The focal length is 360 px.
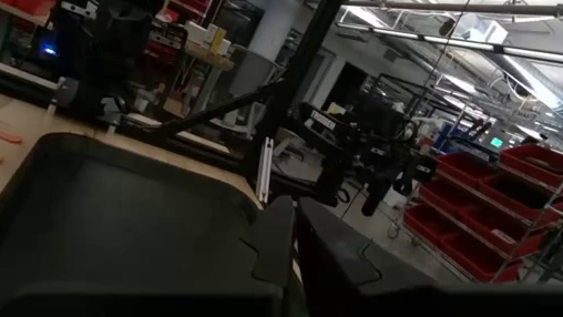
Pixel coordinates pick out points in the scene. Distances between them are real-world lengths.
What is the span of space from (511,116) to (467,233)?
2.804m

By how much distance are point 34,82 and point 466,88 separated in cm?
523.7

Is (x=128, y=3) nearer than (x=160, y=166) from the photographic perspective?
Yes

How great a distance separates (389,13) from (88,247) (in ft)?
16.702

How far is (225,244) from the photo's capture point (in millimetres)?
508

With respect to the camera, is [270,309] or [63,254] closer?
[270,309]

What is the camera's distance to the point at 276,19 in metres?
4.863

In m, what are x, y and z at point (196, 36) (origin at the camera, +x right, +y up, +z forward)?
(-0.515, 0.741, 2.138)

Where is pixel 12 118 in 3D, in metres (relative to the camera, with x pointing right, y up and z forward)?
(-0.422, 0.063, 0.538)

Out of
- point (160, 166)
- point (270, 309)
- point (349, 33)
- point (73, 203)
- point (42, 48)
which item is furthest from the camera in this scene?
point (349, 33)

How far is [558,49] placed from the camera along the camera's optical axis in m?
4.201

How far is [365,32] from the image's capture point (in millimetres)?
4726

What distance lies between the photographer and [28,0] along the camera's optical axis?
179.5 cm

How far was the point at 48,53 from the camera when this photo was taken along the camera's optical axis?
254.6 cm

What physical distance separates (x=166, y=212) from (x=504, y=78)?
5.483m

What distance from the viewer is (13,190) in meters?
0.369

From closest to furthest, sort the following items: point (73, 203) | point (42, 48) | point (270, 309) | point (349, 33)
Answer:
point (270, 309)
point (73, 203)
point (42, 48)
point (349, 33)

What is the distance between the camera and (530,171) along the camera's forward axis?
2599 mm

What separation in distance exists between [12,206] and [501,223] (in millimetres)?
2945

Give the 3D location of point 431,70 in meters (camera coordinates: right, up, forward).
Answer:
(2.000, 1.178, 4.849)

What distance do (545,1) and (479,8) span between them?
22.44 inches

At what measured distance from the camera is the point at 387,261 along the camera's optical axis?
6.8 cm

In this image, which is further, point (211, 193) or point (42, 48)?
point (42, 48)
